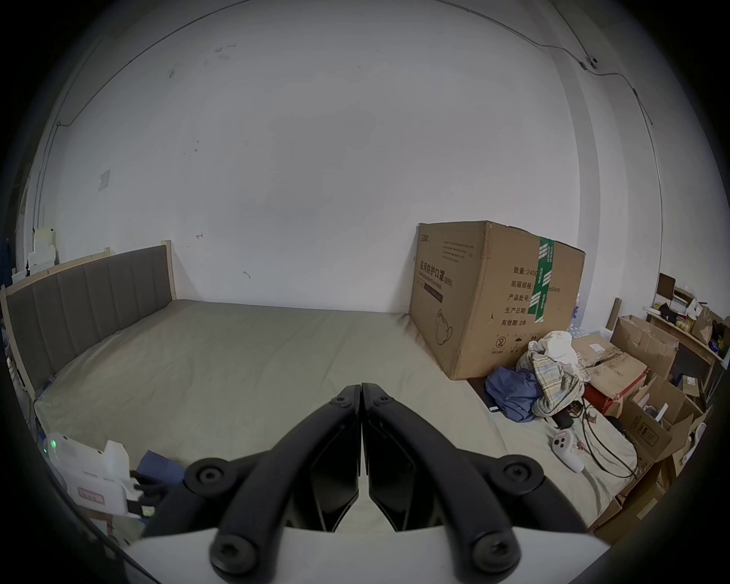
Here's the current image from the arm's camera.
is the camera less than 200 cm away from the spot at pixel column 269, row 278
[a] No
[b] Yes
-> b
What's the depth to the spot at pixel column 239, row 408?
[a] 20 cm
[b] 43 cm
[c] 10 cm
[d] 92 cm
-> b
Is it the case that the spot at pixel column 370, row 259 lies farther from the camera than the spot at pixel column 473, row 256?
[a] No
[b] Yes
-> b
